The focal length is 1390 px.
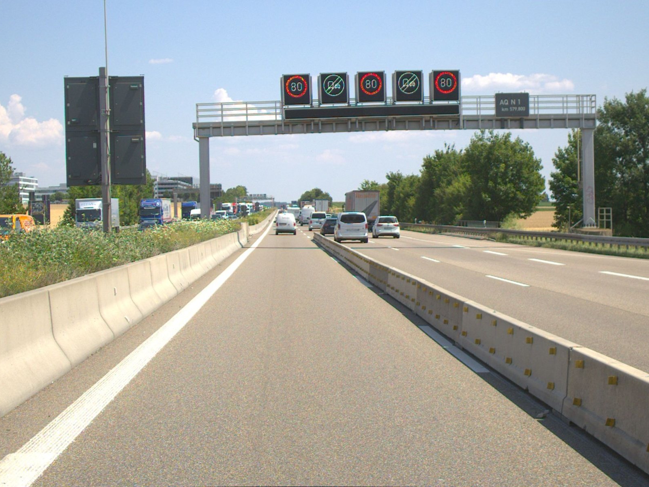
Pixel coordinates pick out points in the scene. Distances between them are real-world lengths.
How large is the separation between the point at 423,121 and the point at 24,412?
6189 centimetres

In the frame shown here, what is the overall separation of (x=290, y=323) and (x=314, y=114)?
51.4m

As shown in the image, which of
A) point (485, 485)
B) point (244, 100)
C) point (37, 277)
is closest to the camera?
point (485, 485)

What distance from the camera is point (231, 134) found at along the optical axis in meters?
71.7

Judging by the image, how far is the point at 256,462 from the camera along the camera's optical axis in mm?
8730

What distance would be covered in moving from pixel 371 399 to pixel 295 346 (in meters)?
4.89

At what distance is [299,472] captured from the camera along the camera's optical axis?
8412mm

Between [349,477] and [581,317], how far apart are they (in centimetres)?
1450

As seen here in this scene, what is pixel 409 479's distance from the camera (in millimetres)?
8166

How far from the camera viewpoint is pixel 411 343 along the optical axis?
682 inches

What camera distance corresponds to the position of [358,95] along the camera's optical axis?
70.6 meters

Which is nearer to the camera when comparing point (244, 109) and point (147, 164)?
point (147, 164)

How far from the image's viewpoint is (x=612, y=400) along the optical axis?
9403 mm

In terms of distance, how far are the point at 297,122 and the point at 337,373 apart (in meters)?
58.1

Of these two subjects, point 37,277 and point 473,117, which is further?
point 473,117

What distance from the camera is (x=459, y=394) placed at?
12.2m

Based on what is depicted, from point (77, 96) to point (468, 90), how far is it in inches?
1639

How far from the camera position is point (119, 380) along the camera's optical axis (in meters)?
13.1

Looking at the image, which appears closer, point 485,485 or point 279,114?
point 485,485

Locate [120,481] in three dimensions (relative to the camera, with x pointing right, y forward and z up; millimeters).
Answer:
(-1196, 8120, -1386)

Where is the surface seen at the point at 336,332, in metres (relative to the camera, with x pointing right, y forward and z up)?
(0.16, 18.93, -1.20)

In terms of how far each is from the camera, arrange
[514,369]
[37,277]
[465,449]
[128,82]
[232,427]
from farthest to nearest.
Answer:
[128,82]
[37,277]
[514,369]
[232,427]
[465,449]

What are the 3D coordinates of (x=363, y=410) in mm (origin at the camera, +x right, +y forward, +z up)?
(313, 11175, -1330)
